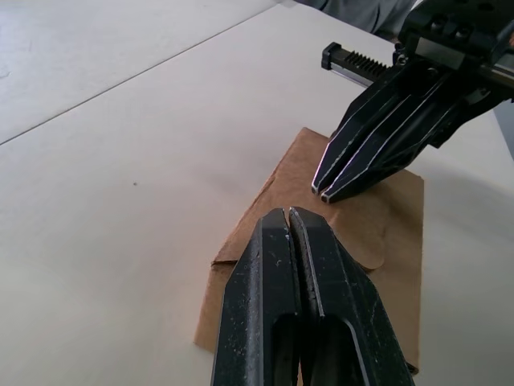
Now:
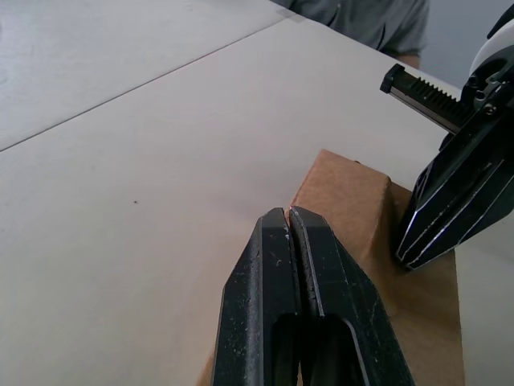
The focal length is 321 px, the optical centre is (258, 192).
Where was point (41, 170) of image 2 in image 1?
[46, 157]
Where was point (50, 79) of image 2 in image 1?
[49, 72]
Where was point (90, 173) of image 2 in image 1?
[92, 158]
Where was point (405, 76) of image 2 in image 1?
moved
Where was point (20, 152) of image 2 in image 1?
[25, 141]
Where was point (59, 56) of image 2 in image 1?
[55, 50]
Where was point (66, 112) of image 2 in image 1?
[66, 103]
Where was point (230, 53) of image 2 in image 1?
[223, 40]
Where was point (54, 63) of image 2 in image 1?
[51, 57]
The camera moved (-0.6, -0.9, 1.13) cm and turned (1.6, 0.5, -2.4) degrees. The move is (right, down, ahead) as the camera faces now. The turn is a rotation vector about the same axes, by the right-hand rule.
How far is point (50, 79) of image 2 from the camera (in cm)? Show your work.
In image 1: (49, 72)
Lens distortion: small
With the camera's turn undone = (49, 72) rotated by (-1.6, -0.5, 2.4) degrees = (52, 73)
Disparity in y = 73 - 79 = -6 px, too small to triangulate
Depth ≈ 24.4 cm
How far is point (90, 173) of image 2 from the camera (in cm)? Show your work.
In image 1: (92, 158)
Lens distortion: small
With the camera's turn undone = (92, 158) rotated by (-1.6, -0.5, 2.4) degrees = (90, 160)
Disparity in y = 160 - 173 = -13 px
Pixels from centre = 160 - 192 = -32 px
Depth = (focal length × move down - pixels from centre × move ahead) / disparity = (321 × (-0.9) - (-32) × 1.13) / (-13) = (-288.9 - (-36.16)) / (-13) = -252.74 / (-13) = 19.4 cm
